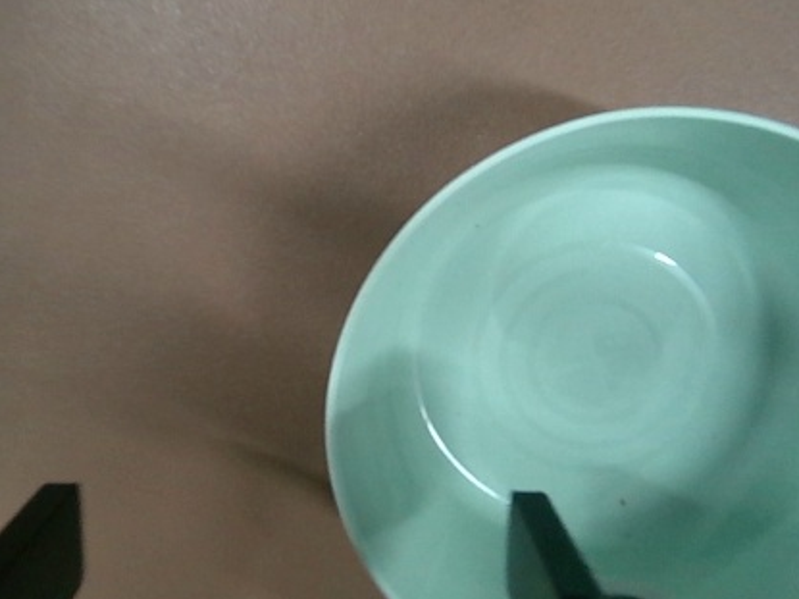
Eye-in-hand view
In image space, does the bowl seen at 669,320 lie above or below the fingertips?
above
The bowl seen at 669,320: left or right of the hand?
right
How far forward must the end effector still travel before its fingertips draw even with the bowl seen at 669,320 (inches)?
0.6 inches
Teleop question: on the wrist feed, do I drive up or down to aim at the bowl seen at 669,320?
up
